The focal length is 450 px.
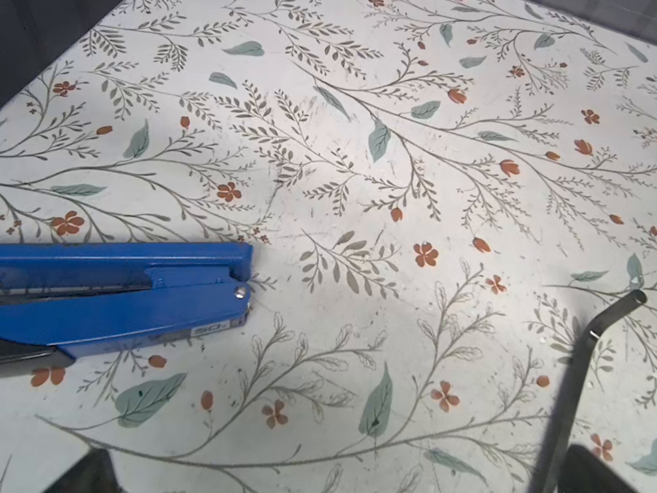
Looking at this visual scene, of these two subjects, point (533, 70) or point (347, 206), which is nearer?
point (347, 206)

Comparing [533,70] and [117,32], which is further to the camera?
[533,70]

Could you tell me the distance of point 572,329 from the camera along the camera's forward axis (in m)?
0.267

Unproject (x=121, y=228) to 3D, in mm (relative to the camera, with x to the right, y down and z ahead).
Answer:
(-119, -11, 260)

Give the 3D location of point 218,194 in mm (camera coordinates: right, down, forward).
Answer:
(-68, -31, 280)

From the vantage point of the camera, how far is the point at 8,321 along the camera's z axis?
20.0 centimetres

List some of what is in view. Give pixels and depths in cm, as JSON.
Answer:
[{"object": "blue stapler", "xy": [76, 301], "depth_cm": 20.6}]

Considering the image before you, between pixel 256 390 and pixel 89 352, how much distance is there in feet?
0.263

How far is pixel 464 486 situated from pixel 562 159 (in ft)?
0.777

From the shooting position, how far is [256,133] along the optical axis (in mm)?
310

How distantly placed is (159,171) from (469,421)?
0.225 m

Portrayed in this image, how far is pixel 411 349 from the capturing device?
9.75 inches

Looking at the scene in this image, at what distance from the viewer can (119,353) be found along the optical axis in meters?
0.226

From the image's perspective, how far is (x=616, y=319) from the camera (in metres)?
0.243

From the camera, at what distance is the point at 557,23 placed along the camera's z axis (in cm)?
43.6

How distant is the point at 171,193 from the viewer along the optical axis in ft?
0.903

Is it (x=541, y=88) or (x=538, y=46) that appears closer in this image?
(x=541, y=88)

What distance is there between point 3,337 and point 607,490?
0.730ft
